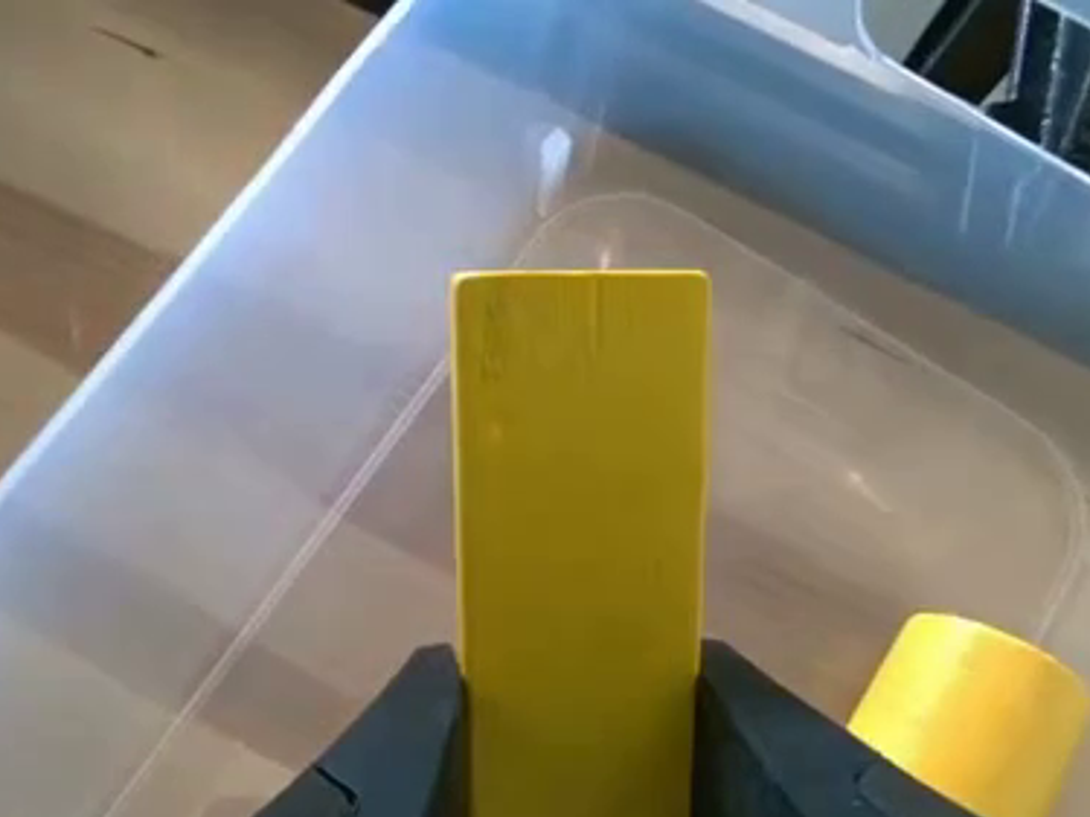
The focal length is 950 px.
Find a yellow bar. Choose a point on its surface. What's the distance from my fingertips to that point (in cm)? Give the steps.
Where the fingertips would meet: pixel (567, 686), depth ≈ 10.9 cm
Yellow bar: pixel (576, 344), depth ≈ 9.0 cm
Ahead = object depth − fingertip depth = 9.0 − 10.9 = -1.9 cm
Right of the fingertips ≈ -0.1 cm
Down from the fingertips ≈ -3.6 cm
Total distance = √(ahead² + right² + down²) = √((-1.9)² + (-0.1)² + (-3.6)²) = 4.1 cm
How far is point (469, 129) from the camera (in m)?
0.192
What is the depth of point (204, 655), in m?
0.167
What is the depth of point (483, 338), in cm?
9.1
